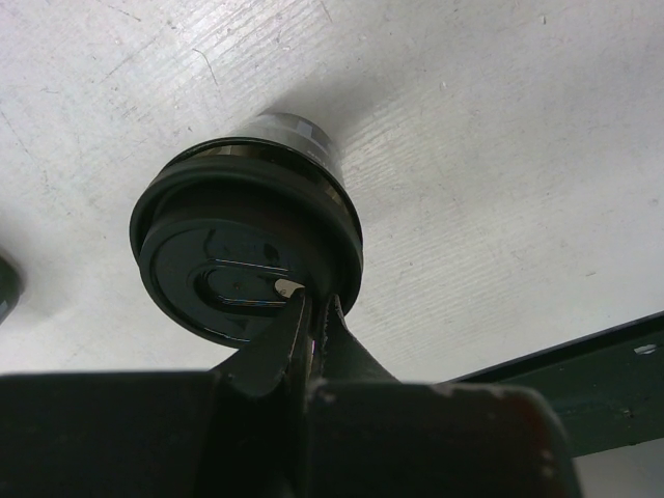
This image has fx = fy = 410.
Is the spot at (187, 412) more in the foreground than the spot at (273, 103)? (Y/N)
Y
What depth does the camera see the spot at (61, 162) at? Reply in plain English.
About 25.2 cm from the camera.
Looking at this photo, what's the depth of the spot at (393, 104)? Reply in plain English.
Roughly 22.2 cm from the viewpoint.
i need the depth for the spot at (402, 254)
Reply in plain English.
About 27.4 cm from the camera.
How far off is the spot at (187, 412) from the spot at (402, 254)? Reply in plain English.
roughly 24.9 cm
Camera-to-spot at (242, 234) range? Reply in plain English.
Approximately 13.2 cm.
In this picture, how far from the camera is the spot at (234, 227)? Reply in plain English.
Somewhere near 12.9 cm.
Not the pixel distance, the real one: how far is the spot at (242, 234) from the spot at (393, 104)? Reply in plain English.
Roughly 13.3 cm.
